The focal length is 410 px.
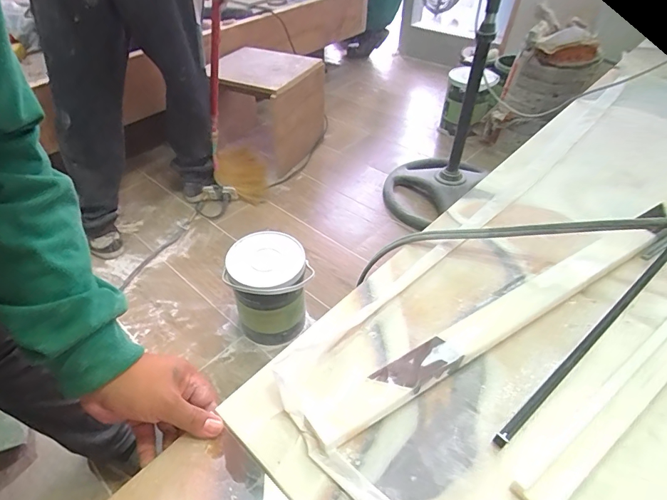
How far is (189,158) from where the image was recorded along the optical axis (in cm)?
128.6

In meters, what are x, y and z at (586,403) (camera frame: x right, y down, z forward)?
(0.241, 0.147, 0.421)

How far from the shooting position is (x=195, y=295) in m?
1.082

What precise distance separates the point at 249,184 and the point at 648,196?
1.111m

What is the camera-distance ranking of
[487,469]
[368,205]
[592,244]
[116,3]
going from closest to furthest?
1. [487,469]
2. [592,244]
3. [116,3]
4. [368,205]

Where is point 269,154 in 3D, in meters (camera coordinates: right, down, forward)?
(-0.253, -0.370, 1.579)

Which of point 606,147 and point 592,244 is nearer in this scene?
point 592,244

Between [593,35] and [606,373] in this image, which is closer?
[606,373]

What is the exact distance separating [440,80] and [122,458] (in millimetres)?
1915

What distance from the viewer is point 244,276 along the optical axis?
0.855 metres

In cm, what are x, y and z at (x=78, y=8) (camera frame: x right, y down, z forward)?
(-56.0, -53.0, 85.9)

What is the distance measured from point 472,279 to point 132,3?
36.22 inches

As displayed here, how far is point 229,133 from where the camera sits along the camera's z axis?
181.5cm

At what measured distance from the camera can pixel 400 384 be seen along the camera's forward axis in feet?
1.340

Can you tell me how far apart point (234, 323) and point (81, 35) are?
29.87 inches

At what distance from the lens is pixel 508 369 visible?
1.478 ft

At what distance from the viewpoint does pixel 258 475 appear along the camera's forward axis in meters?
0.362

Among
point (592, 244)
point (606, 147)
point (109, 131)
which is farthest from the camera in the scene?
point (109, 131)

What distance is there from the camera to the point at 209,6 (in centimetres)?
114.8

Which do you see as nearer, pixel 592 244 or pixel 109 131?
pixel 592 244

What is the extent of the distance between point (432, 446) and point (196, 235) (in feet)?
3.399

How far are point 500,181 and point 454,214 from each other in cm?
11.9

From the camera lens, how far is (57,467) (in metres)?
0.753
